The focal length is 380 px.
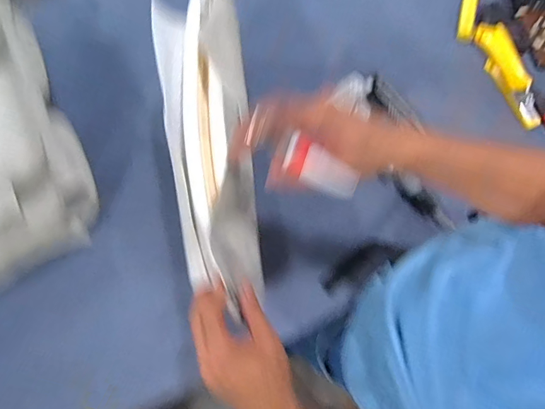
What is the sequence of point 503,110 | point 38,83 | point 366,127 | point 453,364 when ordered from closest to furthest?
1. point 453,364
2. point 366,127
3. point 38,83
4. point 503,110

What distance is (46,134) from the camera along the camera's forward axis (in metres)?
0.526

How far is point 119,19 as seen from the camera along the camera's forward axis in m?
0.728

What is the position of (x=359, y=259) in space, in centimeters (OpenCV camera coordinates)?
(14.1, 8.9, 61.7)

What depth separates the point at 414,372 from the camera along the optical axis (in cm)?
34.4

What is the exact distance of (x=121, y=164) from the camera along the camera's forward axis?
0.630 metres

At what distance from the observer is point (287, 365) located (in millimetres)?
363

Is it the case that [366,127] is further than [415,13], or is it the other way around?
[415,13]

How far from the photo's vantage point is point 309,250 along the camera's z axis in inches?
24.47

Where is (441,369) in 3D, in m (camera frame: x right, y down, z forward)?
(0.133, 0.130, 0.305)

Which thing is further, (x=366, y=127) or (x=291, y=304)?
(x=291, y=304)

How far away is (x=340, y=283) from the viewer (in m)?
0.611

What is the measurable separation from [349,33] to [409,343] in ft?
1.771

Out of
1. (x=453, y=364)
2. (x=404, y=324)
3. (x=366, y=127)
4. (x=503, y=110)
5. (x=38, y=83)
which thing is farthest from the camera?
(x=503, y=110)

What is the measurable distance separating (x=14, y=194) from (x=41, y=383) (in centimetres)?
32.5

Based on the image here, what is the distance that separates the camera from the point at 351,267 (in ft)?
2.022

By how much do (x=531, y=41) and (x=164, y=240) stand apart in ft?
2.350

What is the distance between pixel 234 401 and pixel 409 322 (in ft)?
0.602

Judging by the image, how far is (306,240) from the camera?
24.49 inches

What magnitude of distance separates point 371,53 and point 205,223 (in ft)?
1.564

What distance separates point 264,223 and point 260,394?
12.28 inches

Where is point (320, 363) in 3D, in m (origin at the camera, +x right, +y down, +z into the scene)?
(0.077, 0.256, 0.615)

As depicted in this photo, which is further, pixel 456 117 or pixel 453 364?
pixel 456 117
